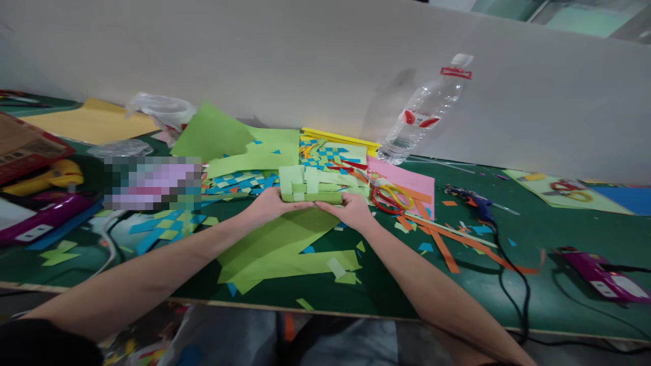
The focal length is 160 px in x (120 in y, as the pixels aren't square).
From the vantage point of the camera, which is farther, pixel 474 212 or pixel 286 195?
pixel 474 212

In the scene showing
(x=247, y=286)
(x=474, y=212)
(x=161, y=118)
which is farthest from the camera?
(x=474, y=212)

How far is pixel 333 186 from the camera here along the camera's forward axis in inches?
11.65

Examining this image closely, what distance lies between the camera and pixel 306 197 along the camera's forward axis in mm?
281

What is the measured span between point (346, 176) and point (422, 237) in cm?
24.9

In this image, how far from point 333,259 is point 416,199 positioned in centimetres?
28.6

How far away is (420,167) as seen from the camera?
539mm

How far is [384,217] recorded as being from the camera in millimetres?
357

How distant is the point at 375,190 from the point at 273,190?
25.5 centimetres

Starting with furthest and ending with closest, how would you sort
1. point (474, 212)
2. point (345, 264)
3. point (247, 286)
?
1. point (474, 212)
2. point (345, 264)
3. point (247, 286)

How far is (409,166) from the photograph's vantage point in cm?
52.9

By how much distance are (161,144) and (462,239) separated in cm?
82.0

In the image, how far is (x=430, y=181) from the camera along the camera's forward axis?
0.482 metres

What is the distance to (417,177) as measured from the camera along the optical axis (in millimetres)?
491

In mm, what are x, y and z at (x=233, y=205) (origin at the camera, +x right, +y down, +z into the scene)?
(-194, 56, 326)

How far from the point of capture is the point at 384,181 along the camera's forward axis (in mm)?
443

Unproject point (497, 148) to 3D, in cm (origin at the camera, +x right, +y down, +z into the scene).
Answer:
(63.7, -18.0, 60.3)

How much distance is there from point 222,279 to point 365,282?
8.39 inches

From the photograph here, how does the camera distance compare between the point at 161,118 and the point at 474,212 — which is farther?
the point at 474,212

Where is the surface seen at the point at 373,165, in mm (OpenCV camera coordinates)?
(140, -78, 501)

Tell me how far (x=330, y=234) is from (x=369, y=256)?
0.084m

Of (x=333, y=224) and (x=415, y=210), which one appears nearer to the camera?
(x=333, y=224)

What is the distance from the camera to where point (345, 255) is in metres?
0.278
